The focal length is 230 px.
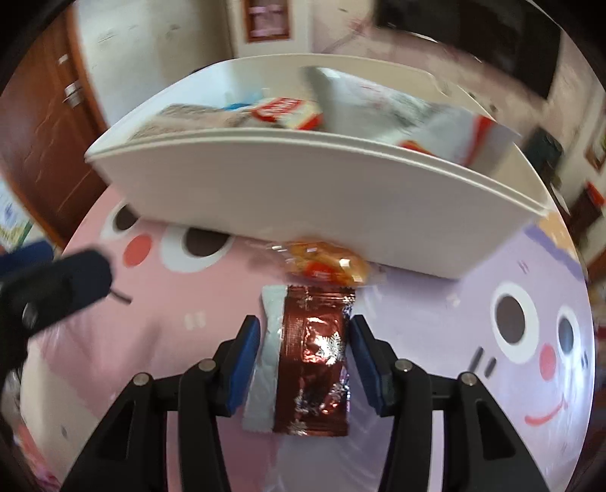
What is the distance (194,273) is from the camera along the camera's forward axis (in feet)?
0.47

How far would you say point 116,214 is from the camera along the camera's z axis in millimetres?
185

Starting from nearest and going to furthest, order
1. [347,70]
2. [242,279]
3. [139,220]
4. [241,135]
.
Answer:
[241,135], [242,279], [139,220], [347,70]

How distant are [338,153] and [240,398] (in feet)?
0.32

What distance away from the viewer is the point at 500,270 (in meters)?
0.14

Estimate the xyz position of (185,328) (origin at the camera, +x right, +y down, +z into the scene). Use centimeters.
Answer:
(-7.1, 4.1, 12.3)

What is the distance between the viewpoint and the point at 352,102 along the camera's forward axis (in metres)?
0.08

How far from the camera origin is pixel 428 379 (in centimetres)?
6.5

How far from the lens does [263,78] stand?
23.5 centimetres

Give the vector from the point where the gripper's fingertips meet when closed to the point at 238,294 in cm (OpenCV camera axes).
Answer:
(-4.0, -1.6, 0.6)

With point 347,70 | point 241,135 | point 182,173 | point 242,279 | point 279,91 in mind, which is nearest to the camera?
point 241,135

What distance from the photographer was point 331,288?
0.13 m

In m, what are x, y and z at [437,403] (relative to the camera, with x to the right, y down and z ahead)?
(0.049, 0.052, 0.062)

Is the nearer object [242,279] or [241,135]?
[241,135]

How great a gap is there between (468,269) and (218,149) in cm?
15.1

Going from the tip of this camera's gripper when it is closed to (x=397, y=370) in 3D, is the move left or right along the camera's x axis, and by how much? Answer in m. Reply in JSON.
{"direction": "right", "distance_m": 0.033}

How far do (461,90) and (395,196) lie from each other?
0.20 meters

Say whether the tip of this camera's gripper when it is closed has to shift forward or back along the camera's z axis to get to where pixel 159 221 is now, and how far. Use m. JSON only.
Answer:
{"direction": "forward", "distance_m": 0.043}

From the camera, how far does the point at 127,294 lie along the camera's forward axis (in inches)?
5.33

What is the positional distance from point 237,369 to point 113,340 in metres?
0.12

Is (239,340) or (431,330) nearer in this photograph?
(239,340)

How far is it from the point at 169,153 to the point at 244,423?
0.468 ft

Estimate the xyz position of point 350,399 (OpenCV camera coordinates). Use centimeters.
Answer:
(2.4, 7.1, 10.2)

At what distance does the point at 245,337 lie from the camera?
0.10 metres

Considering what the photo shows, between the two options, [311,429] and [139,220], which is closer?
[311,429]

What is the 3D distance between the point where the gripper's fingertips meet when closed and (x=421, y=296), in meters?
0.07

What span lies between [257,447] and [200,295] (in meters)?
0.10
